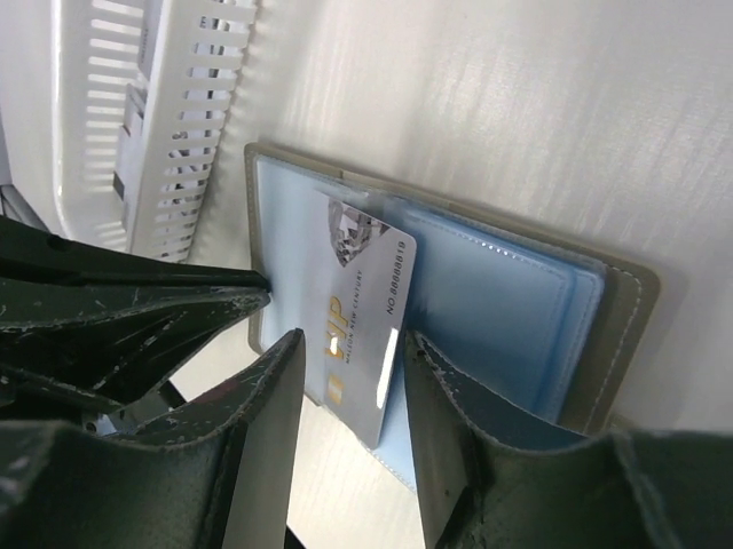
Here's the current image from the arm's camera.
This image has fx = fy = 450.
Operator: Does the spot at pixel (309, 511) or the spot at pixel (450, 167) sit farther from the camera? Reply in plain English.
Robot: Depth comparison of the spot at pixel (309, 511) and the spot at pixel (450, 167): the farther is the spot at pixel (309, 511).
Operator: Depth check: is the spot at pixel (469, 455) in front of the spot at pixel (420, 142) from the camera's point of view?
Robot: yes
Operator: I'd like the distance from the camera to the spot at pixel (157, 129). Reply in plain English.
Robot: Relative to the camera, the spot at pixel (157, 129) sits at a depth of 0.174 m.
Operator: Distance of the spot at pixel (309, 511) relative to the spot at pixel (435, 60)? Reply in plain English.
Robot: The straight-line distance between the spot at pixel (435, 60) and the spot at pixel (309, 511) is 0.218 m.
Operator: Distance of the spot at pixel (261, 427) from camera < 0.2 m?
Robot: yes
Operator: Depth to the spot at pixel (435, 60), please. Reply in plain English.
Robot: The image puts the spot at pixel (435, 60) at a depth of 0.129 m.
